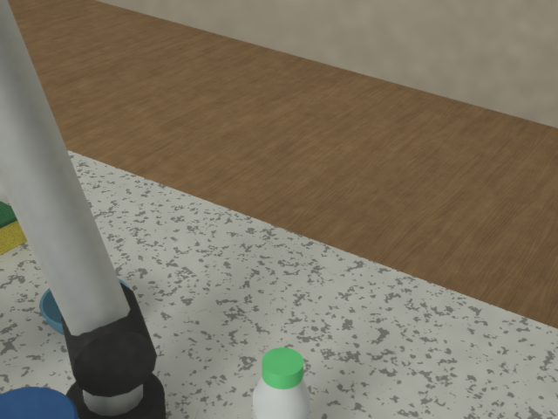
> Is the gap between the camera and the bottle at [282, 387] smaller than 24 centimetres? Format: JSON
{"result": false}
> How far is the spot at pixel [41, 406] from where the picture was taken? (Unit: cm) Format: JSON
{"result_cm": 48.8}
> The spot at pixel [158, 384] or the spot at pixel [176, 339], farther from camera? Format: JSON
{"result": "spot at pixel [176, 339]"}
> Give me the range from the camera to the spot at pixel [180, 360]. (Unit: cm) Format: JSON
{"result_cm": 69.9}
